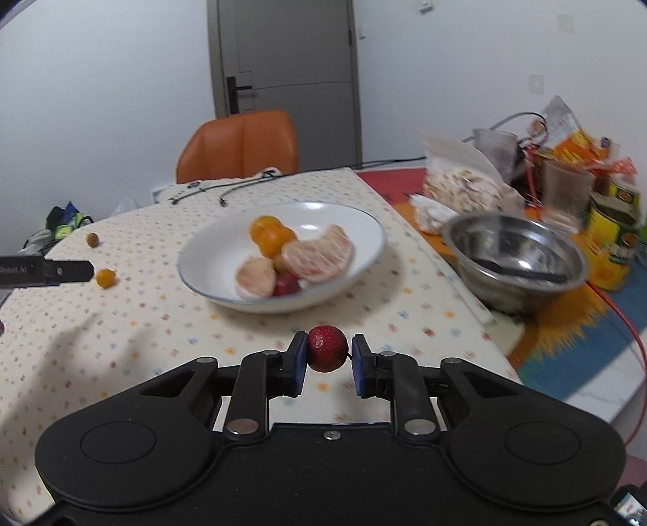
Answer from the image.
Prompt: is the camera less than 20cm away from the spot at (x=405, y=285)
(A) Yes
(B) No
Response: B

Prompt: Distance, the spot at (x=308, y=402) to the spot at (x=502, y=490)?
(A) 16.3cm
(B) 33.5cm
Response: A

Prompt: What depth does the camera see the spot at (x=474, y=419) at?
(A) 8.5cm
(B) 5.5cm
Response: B

Prompt: Find the difference in distance from the camera, the spot at (x=308, y=402) versus the spot at (x=502, y=490).
(A) 14.8cm
(B) 8.2cm
Response: A

Prompt: What is the depth value of the spot at (x=318, y=324)?
(A) 24.7cm
(B) 35.7cm
Response: A

Prompt: What distance separates the spot at (x=405, y=285) from the spot at (x=474, y=419)?
(A) 14.7cm
(B) 9.4cm
(C) 23.0cm
Response: C

Prompt: Find the real distance, not the image one, between the spot at (x=201, y=40) and the spot at (x=318, y=324).
(A) 394.0cm
(B) 190.5cm
Response: B

